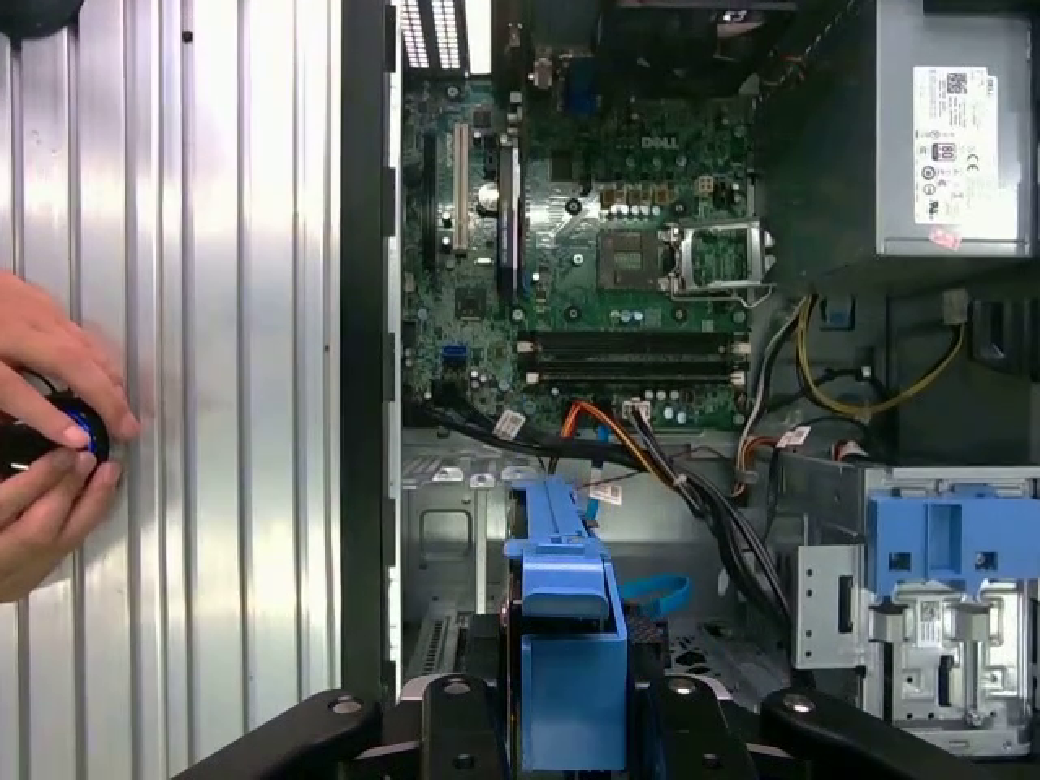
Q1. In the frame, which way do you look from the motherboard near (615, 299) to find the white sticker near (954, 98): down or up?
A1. up

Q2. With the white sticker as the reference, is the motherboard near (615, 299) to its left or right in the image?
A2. left

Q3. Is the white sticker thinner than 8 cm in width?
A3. yes

